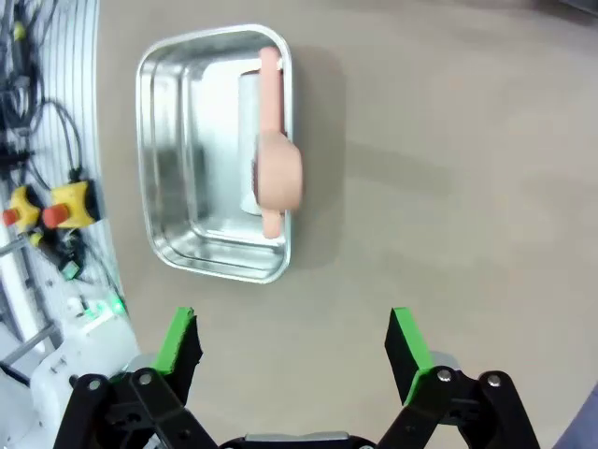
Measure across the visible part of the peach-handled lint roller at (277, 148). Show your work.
Physical span ≈ 13.0 cm
Endpoints: (277, 50), (277, 236)
Apparent span = 236 − 50 = 186 px
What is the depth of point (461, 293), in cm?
27.0
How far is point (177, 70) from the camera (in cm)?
25.7
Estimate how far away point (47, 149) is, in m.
0.550
